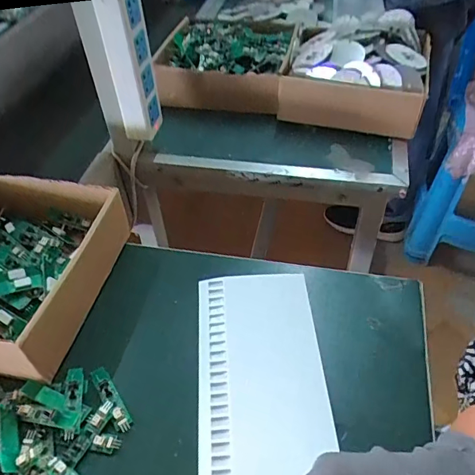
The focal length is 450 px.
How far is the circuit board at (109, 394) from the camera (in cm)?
38.4
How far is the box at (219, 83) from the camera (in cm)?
73.0
